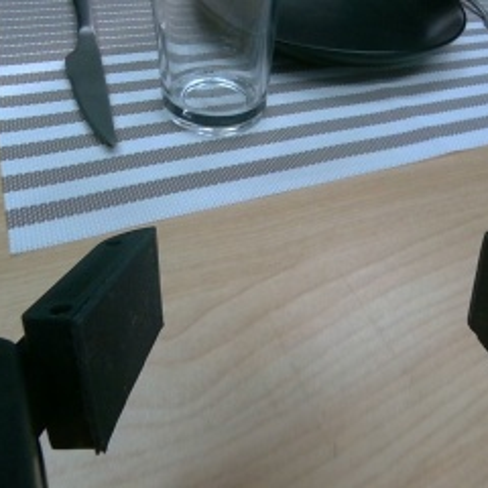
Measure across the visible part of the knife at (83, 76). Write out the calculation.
True size ~ 2.0 cm
Opposite edges: (67, 80), (102, 72)
Size in pixels = sqrt((102 - 67)**2 + (80 - 72)**2) = 36 px
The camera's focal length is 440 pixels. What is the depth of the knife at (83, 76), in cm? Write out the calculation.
Depth = focal length * true size / size in pixels = 440 * 2.0 / 36 = 24.4 cm
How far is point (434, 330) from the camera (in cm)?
17.3
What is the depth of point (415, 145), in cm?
25.4
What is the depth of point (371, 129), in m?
0.259
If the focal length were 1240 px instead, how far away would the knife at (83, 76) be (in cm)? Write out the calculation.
Depth = focal length * true size / size in pixels = 1240 * 2.0 / 36 = 68.9 cm
